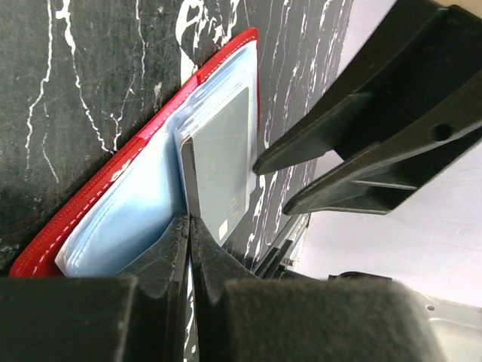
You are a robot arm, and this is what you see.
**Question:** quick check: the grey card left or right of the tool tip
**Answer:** right

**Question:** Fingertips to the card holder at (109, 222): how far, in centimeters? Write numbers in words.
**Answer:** five centimetres

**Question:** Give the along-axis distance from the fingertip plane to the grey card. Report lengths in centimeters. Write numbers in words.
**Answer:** two centimetres

